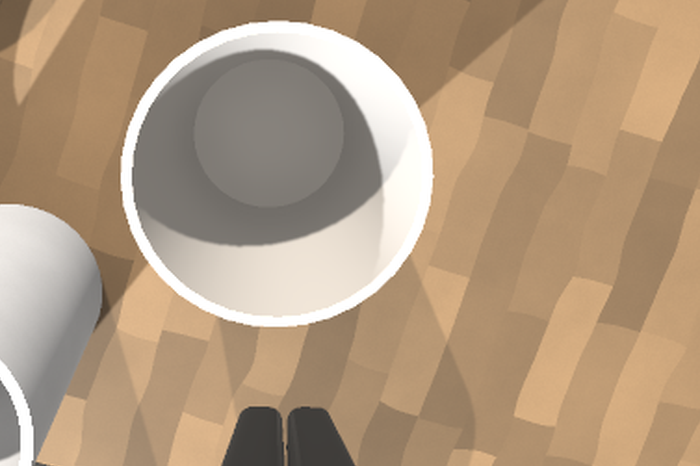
**What left-right and up-down translation of the end effector aligns it with the spot at (41,129), leaving depth alone, in m? Answer in JSON. Count left and up as positive.**
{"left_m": 0.084, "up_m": 0.021}

**Approach-axis distance from fingertips to the cup at (277,173), please. Measure in m. Answer in JSON.**
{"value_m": 0.191}

**The spot at (407,227): how far in front of the fingers, along the direction the hand points, in m? Answer in JSON.**
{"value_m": 0.116}

**I'm aiming for the spot at (407,227): left or right from here? Answer in JSON.**
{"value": "right"}

**How much approach distance remains between the fingertips and the spot at (41,129), in m? Answer in JSON.**
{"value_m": 0.193}

**In the picture from the camera on the wrist, what's the up/down difference between the cup at (277,173) and the gripper's direction line, in m? Answer in JSON. Use signs: + is up.**
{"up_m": 0.004}

